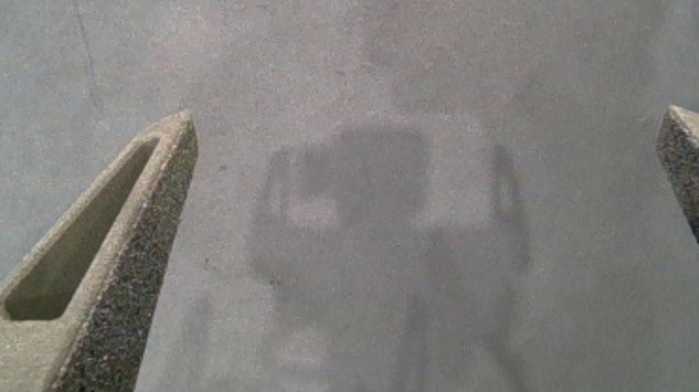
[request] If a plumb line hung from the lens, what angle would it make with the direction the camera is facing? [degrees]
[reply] 8
